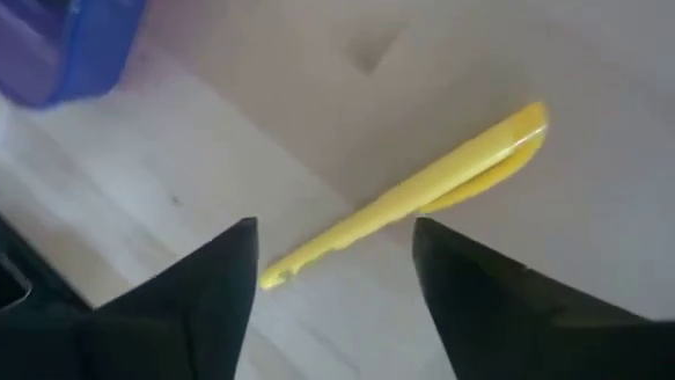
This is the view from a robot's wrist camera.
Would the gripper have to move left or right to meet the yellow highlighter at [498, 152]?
right

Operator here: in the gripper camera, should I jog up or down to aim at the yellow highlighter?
up

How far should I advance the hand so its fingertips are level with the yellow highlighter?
approx. 2.0cm

